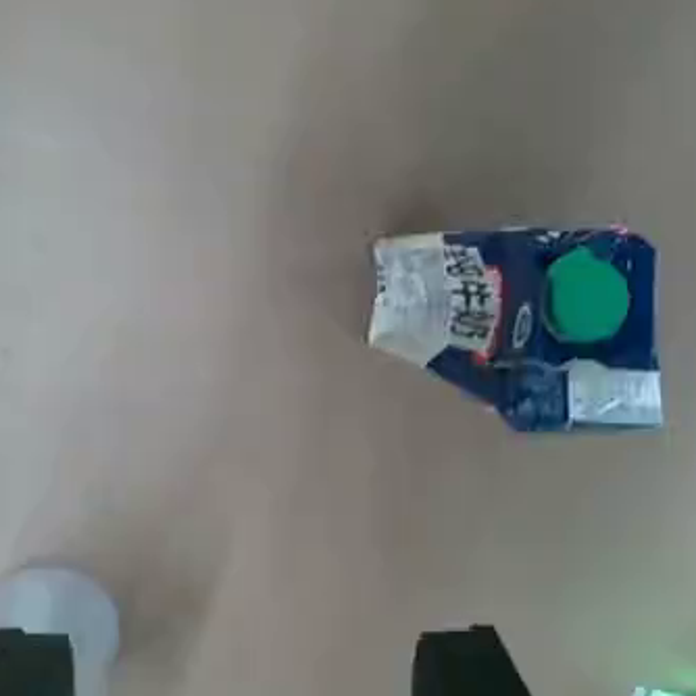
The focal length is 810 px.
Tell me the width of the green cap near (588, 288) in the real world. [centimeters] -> around 3.2 centimetres
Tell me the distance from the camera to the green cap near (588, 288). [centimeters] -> around 30.9 centimetres
